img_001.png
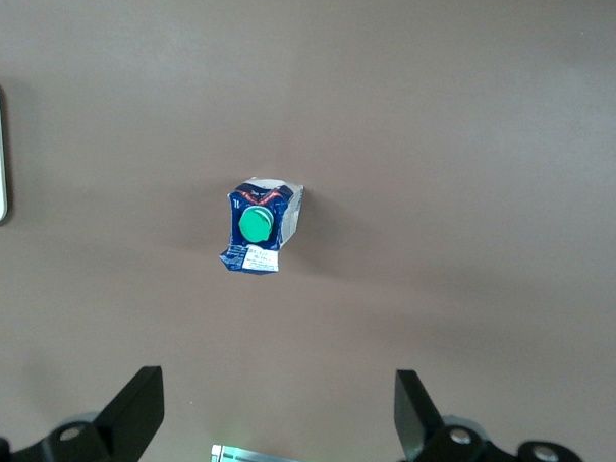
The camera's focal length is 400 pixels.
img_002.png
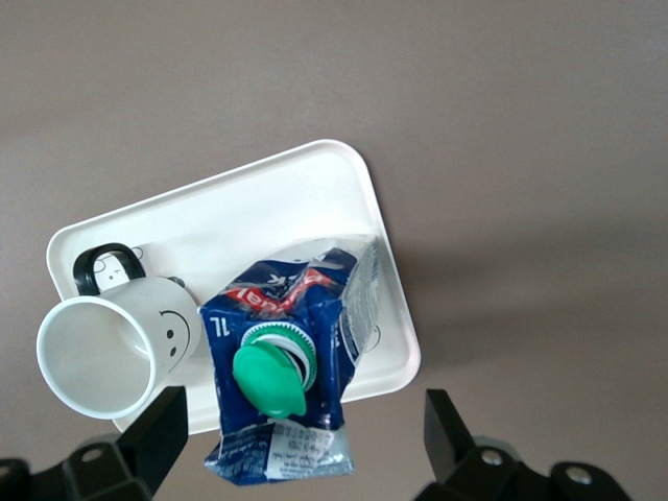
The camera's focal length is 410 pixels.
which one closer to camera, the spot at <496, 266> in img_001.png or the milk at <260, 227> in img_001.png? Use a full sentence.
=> Checking the spot at <496, 266> in img_001.png against the milk at <260, 227> in img_001.png, the one with less depth is the milk at <260, 227> in img_001.png.
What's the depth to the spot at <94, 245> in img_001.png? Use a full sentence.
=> From where the picture was taken, the spot at <94, 245> in img_001.png is about 60.6 cm away.
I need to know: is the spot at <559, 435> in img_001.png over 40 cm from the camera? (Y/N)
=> Y
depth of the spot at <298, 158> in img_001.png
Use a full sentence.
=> The distance from the camera to the spot at <298, 158> in img_001.png is 56.0 cm.
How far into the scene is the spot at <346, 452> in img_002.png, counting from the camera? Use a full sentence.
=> The distance from the camera to the spot at <346, 452> in img_002.png comes out to 15.6 cm.
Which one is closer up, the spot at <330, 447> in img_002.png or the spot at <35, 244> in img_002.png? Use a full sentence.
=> Of the spot at <330, 447> in img_002.png and the spot at <35, 244> in img_002.png, the camera is closer to the spot at <330, 447> in img_002.png.
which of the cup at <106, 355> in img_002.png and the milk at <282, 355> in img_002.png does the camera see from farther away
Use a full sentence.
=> From the camera's viewpoint, the farther of the cup at <106, 355> in img_002.png and the milk at <282, 355> in img_002.png is the cup.
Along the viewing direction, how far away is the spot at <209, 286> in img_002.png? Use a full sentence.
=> Seen from the camera, the spot at <209, 286> in img_002.png lies at a depth of 36.7 cm.
